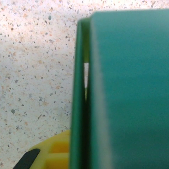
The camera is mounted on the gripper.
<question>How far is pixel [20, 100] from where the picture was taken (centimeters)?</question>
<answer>13.0 centimeters</answer>
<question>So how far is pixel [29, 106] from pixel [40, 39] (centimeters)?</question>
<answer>7.1 centimeters</answer>
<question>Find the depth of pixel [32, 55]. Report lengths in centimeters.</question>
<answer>14.0 centimeters</answer>
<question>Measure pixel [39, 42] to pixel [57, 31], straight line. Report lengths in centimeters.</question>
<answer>2.3 centimeters</answer>
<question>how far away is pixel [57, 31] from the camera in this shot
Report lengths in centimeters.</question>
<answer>14.8 centimeters</answer>
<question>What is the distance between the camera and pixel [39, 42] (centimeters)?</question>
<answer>14.4 centimeters</answer>
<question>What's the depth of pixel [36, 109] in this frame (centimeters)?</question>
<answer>13.0 centimeters</answer>
